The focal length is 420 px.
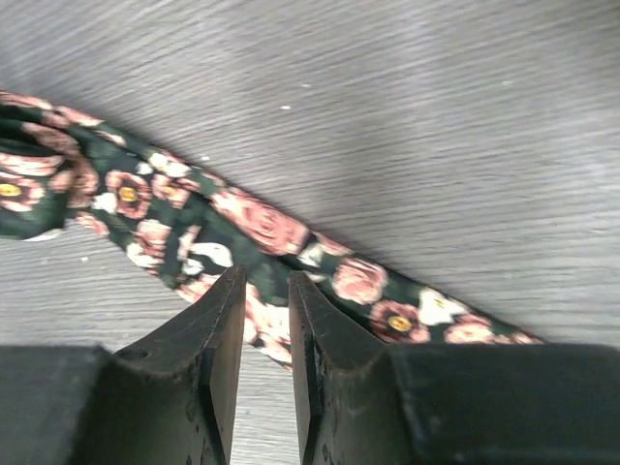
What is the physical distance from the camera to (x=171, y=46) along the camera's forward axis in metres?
0.18

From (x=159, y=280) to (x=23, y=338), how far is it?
139 millimetres

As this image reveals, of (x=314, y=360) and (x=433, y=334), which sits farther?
(x=433, y=334)

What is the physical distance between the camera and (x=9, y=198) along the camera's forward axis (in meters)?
0.17

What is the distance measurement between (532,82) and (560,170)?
3.0cm

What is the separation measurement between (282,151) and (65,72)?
0.12 metres

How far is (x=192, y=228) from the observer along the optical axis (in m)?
0.19

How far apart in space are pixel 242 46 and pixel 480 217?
0.373ft

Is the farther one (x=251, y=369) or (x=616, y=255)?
(x=251, y=369)

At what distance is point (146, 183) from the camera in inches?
7.60

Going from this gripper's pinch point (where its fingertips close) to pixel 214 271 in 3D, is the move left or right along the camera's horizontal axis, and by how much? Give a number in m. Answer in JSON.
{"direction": "left", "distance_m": 0.028}

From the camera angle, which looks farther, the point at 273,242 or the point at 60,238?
the point at 60,238

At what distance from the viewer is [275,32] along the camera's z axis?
163 millimetres

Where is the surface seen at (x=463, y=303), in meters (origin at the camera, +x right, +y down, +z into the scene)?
(0.059, 0.028, 0.167)

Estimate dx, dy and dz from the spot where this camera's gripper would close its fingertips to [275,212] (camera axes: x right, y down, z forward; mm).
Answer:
(1, -26, 32)

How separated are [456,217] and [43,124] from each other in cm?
18.0

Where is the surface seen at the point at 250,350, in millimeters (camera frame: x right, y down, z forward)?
(-30, 59, 209)

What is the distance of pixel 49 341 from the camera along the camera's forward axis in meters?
0.26

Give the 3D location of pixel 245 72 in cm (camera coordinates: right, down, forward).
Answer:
(-2.7, -6.6, 17.1)

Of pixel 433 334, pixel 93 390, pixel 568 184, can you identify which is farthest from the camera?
pixel 433 334

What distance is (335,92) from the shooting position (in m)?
0.16

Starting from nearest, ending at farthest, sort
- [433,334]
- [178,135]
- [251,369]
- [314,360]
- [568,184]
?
[314,360] → [568,184] → [433,334] → [178,135] → [251,369]

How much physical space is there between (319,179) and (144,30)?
10.3 centimetres

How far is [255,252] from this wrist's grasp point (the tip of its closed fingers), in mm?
35

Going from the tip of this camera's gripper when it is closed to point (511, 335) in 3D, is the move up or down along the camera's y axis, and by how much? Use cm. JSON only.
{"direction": "down", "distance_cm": 2.1}

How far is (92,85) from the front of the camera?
0.20m

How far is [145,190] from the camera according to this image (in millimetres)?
194
